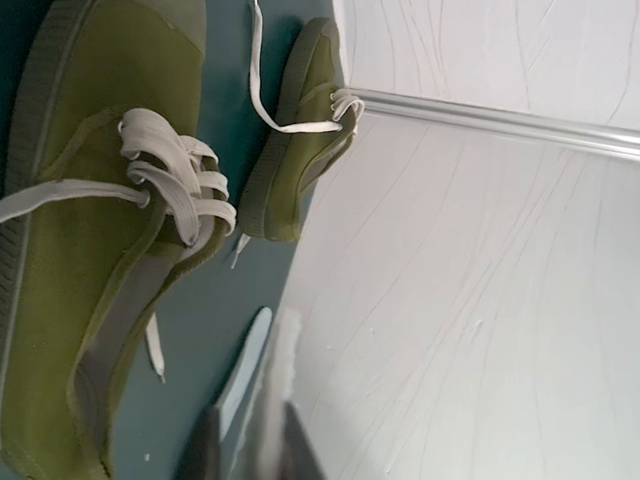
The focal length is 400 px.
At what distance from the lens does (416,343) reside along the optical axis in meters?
0.71

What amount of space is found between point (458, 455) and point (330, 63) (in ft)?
1.86

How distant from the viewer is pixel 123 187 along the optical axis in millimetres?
159

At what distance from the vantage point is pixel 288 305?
0.73 metres

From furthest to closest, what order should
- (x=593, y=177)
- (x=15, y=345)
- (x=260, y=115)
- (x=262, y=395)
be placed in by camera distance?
(x=593, y=177) > (x=260, y=115) > (x=15, y=345) > (x=262, y=395)

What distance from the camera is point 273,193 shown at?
1.299ft

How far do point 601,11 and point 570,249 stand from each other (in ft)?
1.10

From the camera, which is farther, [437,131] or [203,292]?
[437,131]

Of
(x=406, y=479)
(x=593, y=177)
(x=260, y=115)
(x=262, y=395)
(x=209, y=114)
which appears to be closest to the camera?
(x=262, y=395)

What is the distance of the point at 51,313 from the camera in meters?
0.16

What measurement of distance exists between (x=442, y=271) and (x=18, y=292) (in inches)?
25.93

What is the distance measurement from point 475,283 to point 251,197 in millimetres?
457

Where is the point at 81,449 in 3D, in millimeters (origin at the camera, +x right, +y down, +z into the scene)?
(-112, 92, 178)

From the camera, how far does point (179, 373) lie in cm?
39.0

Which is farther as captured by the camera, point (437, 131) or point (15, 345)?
point (437, 131)

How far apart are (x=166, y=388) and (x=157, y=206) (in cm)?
26.1

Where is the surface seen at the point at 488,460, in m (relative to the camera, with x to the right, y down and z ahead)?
(0.234, 0.297, 0.673)

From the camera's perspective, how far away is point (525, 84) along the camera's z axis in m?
0.66

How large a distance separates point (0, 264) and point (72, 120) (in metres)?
0.07

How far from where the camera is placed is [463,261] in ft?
2.38

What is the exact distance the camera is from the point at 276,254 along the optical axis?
59.0 centimetres

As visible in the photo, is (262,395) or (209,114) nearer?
(262,395)

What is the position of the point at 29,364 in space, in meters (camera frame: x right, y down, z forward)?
(-0.124, 0.050, 0.156)
